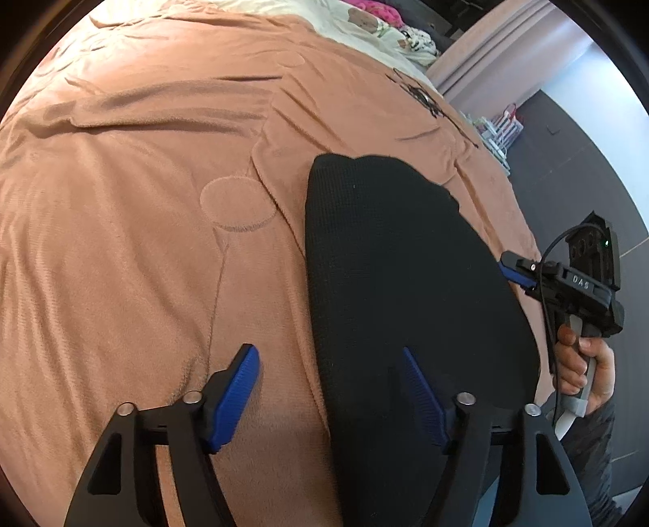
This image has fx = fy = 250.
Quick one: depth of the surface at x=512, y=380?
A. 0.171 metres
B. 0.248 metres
A. 0.171 metres

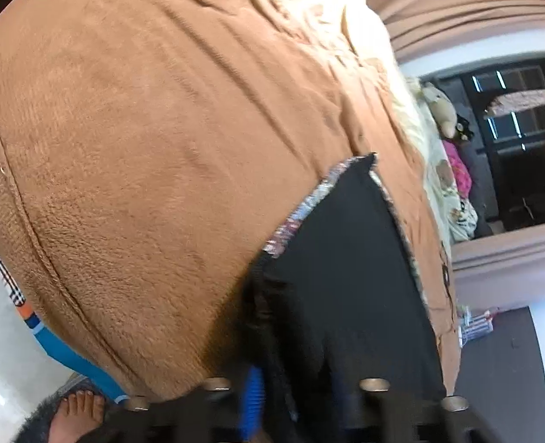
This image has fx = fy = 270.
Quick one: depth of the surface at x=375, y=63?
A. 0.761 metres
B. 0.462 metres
A. 0.761 metres

